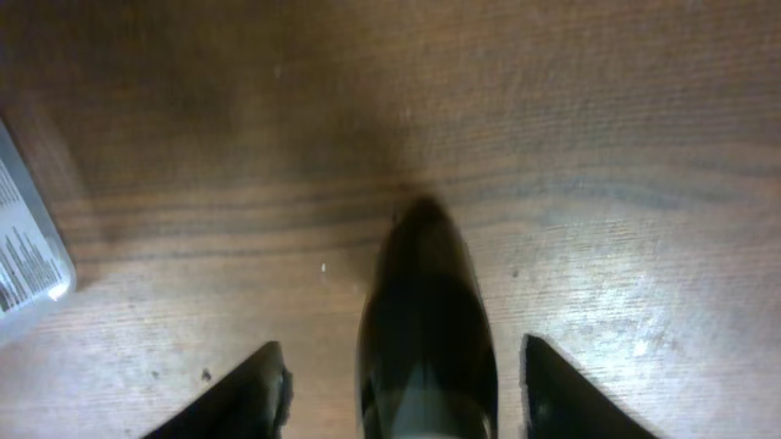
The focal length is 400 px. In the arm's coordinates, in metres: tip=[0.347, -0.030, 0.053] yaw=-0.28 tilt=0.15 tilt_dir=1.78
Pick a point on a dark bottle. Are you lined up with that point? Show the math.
Dark bottle: at (427, 360)
Spot straight below the gripper: (398, 259)
Offset right in the picture: about 0.008 m
Offset up in the picture: about 0.011 m, after correcting for the viewing angle (in raw pixels, the point is below the landing spot)
Picture right, in the arm's axes = (cos(yaw), sin(yaw)) = (cos(-0.28), sin(-0.28)) = (0.961, -0.276)
Picture up, in the arm's axes = (-sin(yaw), cos(yaw)) = (0.276, 0.961)
Move = offset right * picture right + offset up * picture up = 0.008 * (0.961, -0.276) + 0.011 * (0.276, 0.961) = (0.011, 0.008) m
Target = tip + move = (0.347, -0.030) + (0.011, 0.008) = (0.358, -0.022) m
Distance to move = sqrt(0.011^2 + 0.008^2) = 0.014 m
Lined up (within 0.02 m)? 0.014 < 0.02, so yes
